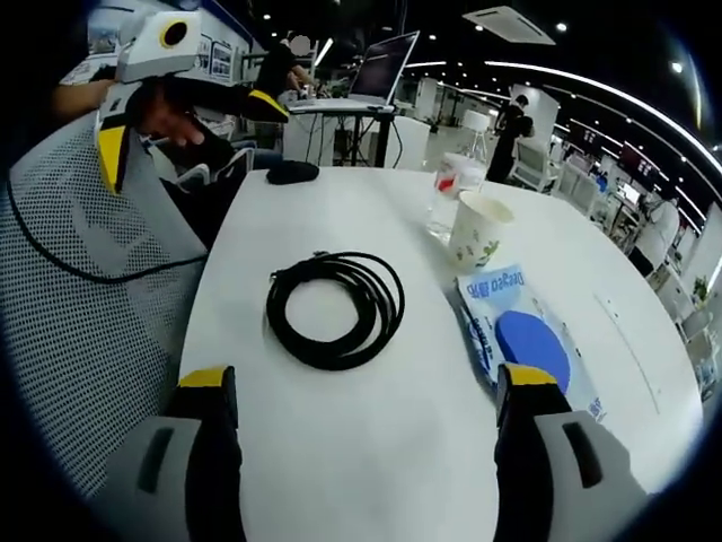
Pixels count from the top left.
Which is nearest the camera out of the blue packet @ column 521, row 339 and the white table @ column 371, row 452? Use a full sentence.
Of the blue packet @ column 521, row 339 and the white table @ column 371, row 452, the one in front from the camera's view is the white table.
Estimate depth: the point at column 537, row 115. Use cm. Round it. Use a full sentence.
The point at column 537, row 115 appears at a camera distance of 322 cm.
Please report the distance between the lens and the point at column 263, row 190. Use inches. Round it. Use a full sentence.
Along the camera's viewing axis, the point at column 263, row 190 is 15 in out.
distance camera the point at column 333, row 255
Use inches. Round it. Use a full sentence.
Measured from the camera, the point at column 333, row 255 is 9 in away.
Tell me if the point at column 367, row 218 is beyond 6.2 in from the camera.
yes
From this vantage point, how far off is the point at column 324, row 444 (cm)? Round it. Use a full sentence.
From where the picture was taken, the point at column 324, row 444 is about 12 cm away.
